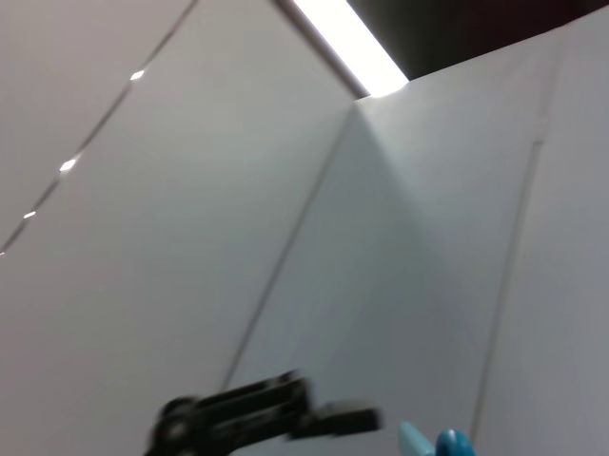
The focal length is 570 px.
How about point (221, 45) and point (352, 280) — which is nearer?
point (352, 280)

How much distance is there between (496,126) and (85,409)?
2.090 feet

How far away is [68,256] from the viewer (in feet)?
2.45

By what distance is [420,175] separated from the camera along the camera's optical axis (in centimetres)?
81.4

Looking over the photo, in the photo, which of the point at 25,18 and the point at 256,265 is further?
the point at 256,265

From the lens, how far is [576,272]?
1.809ft

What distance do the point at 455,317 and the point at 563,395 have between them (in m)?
0.16

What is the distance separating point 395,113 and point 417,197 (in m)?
0.23

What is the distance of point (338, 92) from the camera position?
113.7 centimetres

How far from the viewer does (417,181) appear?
0.81 metres

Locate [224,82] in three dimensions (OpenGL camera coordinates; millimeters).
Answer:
(-144, 245, -958)

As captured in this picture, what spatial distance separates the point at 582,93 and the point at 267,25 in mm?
573

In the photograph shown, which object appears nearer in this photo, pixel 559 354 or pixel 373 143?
pixel 559 354

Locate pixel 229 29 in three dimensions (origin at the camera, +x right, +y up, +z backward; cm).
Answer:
(-13.8, 33.9, -98.4)

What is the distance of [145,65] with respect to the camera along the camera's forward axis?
2.841 ft

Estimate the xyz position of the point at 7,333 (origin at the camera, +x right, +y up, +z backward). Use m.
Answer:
(-0.354, -0.122, -0.678)

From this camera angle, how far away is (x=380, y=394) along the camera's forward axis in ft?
2.11

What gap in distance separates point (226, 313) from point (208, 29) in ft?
1.53

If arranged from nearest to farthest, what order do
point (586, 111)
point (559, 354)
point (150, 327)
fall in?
1. point (559, 354)
2. point (586, 111)
3. point (150, 327)

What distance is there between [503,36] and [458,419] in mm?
1714

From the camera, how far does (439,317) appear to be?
647 millimetres

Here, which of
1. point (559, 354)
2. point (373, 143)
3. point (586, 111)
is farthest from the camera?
point (373, 143)

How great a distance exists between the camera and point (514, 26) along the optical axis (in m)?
1.90
